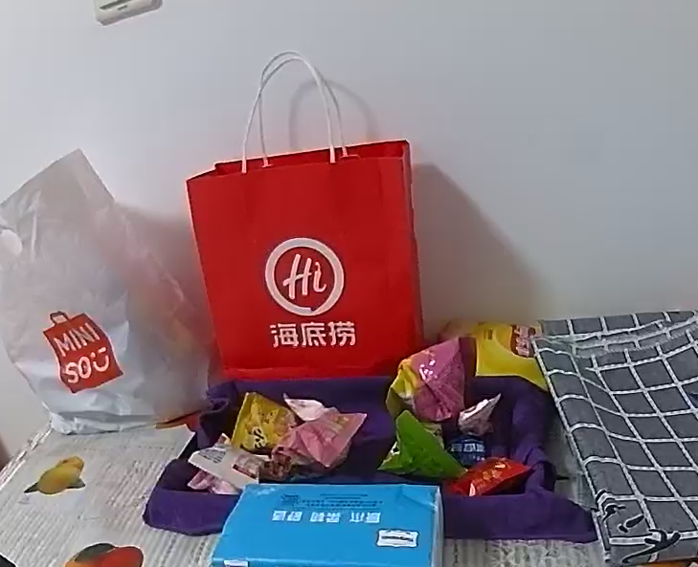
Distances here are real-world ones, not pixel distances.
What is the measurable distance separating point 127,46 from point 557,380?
63.3cm

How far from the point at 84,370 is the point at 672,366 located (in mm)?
655

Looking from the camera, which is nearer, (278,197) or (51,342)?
(278,197)

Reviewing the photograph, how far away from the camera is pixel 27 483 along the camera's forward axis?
1.898 ft

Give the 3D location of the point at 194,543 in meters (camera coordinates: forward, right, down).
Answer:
(0.459, -0.140, 0.211)

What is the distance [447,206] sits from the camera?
675mm

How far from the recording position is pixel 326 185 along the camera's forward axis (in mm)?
570

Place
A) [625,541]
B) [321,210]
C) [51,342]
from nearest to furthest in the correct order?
[625,541] → [321,210] → [51,342]

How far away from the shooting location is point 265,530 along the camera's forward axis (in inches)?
14.99

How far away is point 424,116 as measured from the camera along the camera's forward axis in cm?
64.6

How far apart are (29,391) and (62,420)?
0.819ft

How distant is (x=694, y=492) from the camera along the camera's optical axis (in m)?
0.39

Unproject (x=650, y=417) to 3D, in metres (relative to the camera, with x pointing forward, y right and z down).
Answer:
(0.495, 0.283, 0.120)

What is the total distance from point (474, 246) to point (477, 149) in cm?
11.6

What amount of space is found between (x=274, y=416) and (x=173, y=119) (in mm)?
382

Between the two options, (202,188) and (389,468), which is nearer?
(389,468)

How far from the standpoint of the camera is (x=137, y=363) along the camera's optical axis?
2.066 ft

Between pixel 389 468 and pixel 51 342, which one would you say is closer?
pixel 389 468

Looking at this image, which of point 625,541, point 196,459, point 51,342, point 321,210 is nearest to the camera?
point 625,541

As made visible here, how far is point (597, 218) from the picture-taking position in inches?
25.53

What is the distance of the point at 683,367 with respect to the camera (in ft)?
1.79

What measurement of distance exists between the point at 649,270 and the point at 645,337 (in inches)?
4.27

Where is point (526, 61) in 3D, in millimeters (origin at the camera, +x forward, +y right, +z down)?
(606, 180, -254)
